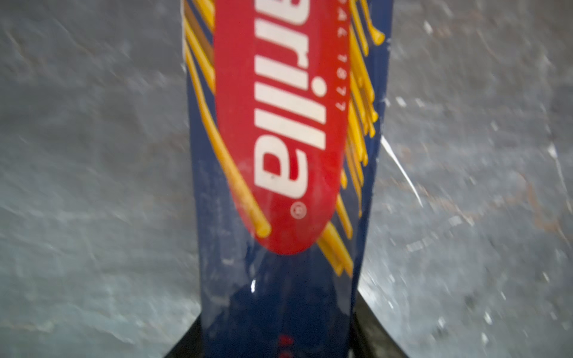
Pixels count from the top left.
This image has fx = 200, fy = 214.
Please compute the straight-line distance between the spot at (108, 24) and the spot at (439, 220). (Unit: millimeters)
Around 183 mm, point to point.
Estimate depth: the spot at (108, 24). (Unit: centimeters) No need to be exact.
I'd say 9 cm.
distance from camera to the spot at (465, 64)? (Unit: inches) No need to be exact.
The spot at (465, 64) sits about 4 in away.
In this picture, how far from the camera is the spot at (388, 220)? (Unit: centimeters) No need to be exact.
The camera is 11 cm from the spot at (388, 220).
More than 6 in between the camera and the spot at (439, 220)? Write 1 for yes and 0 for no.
0
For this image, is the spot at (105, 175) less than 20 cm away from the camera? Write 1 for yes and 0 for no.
1
